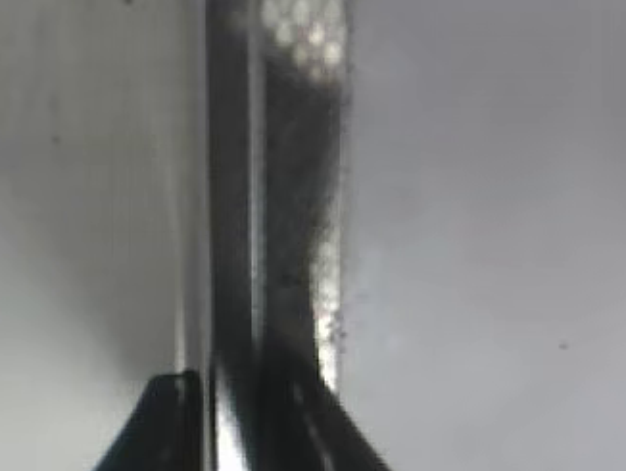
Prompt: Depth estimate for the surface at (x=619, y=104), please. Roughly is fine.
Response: Approximately 5in

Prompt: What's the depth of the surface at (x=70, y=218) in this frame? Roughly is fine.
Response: Approximately 5in

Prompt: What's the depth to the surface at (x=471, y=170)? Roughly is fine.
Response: Approximately 5in

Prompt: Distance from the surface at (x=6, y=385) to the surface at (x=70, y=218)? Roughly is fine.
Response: Approximately 1in

